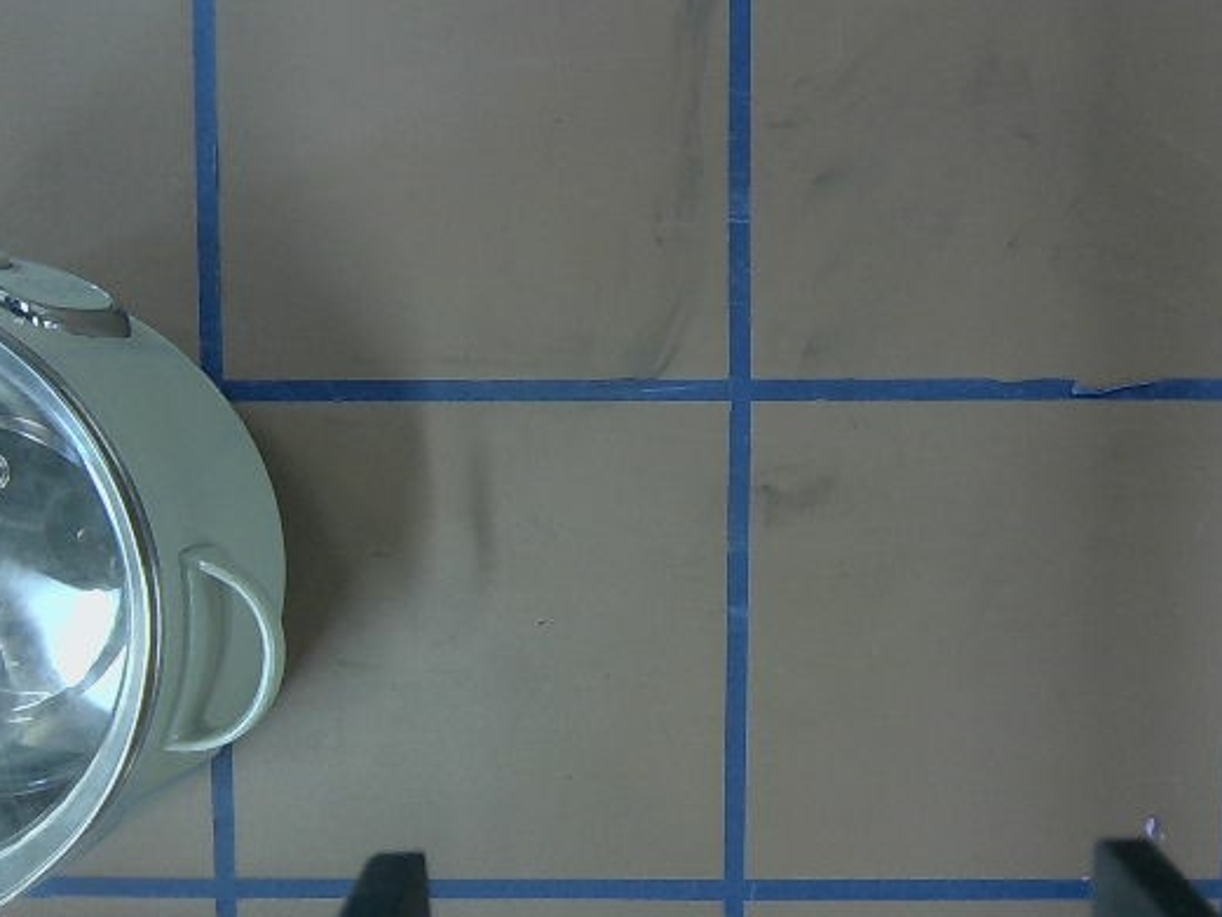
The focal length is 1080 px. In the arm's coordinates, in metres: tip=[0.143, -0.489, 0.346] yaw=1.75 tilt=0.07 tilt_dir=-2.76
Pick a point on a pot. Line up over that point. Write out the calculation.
Pot: at (200, 535)
Where the gripper would land: (711, 571)
Gap right in the picture ≈ -0.193 m
Gap up in the picture ≈ 0.031 m
Picture right, in the arm's axes = (cos(yaw), sin(yaw)) = (cos(1.75), sin(1.75)) = (-0.178, 0.984)
Picture up, in the arm's axes = (-sin(yaw), cos(yaw)) = (-0.984, -0.178)
Move = gap right · picture right + gap up · picture up = -0.193 · (-0.178, 0.984) + 0.031 · (-0.984, -0.178) = (0.004, -0.195) m
New position = tip + move = (0.143, -0.489) + (0.004, -0.195) = (0.147, -0.684) m
Length of the move = √(0.004² + (-0.195)²) = 0.195 m
Lined up before moving (within 0.02 m)? 0.195 ≥ 0.02, so no
